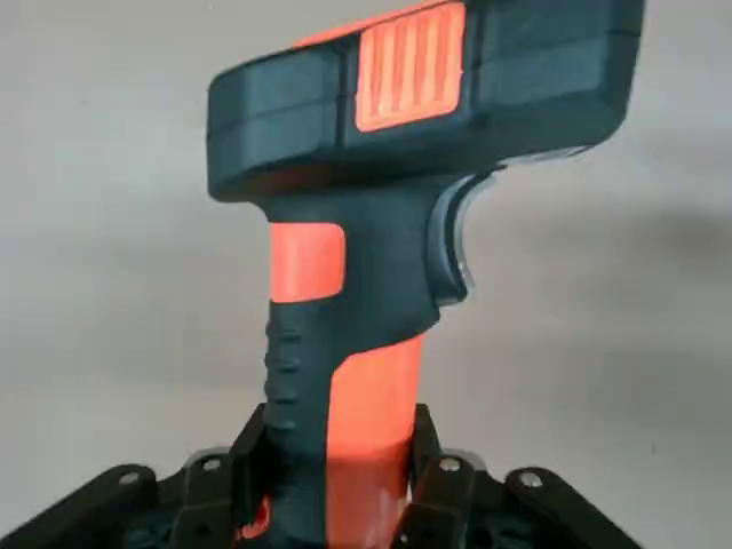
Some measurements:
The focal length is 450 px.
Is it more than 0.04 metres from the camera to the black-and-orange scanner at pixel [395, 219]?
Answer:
Yes.
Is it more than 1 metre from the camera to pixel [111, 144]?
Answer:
No.
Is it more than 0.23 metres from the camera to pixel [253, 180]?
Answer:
No.
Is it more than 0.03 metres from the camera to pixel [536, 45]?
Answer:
Yes.
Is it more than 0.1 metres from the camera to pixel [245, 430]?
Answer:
Yes.
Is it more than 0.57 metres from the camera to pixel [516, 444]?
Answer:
No.
